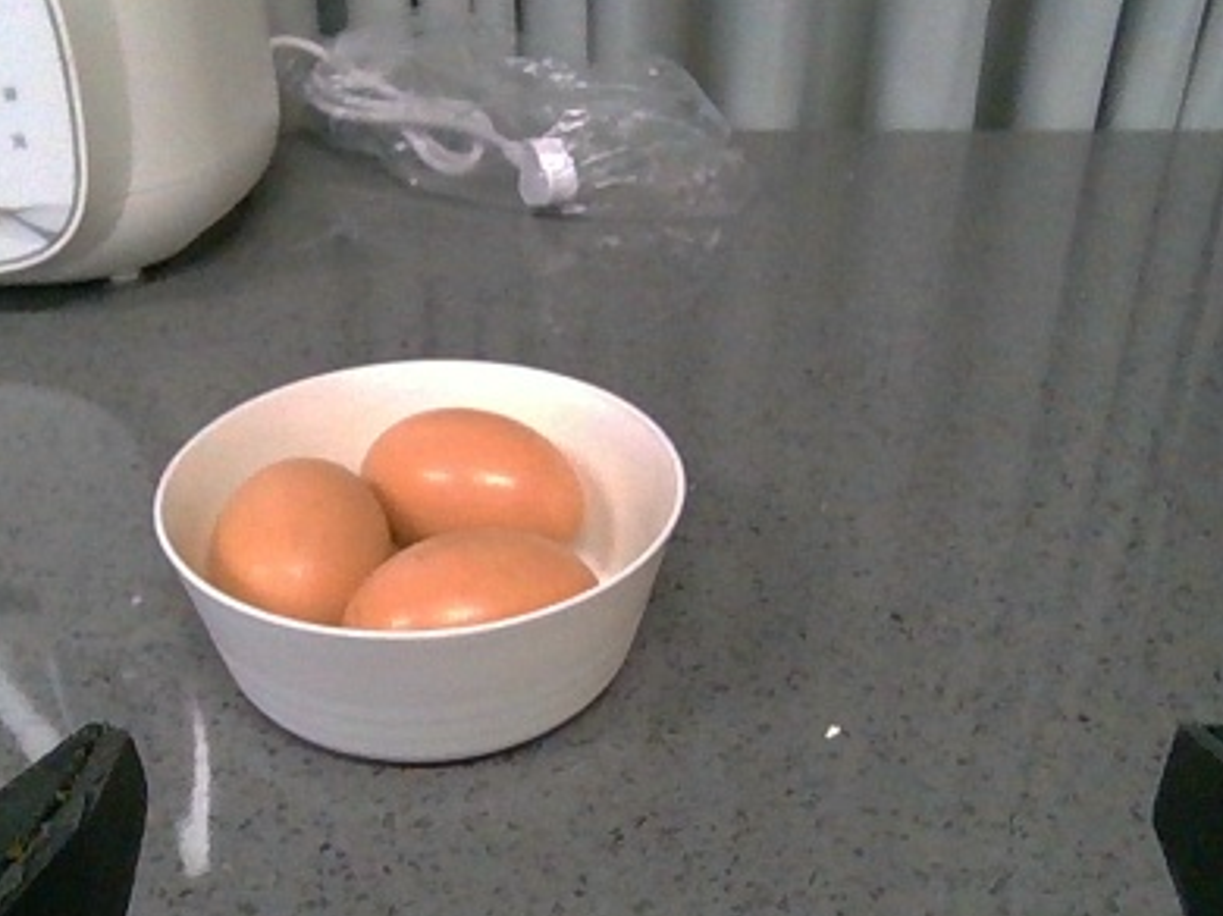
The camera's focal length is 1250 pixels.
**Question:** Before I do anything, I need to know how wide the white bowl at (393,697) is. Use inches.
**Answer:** about 4.2 in

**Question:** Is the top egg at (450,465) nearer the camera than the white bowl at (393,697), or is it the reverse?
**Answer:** the white bowl

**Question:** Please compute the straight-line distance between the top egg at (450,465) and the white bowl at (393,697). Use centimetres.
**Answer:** about 7.3 cm

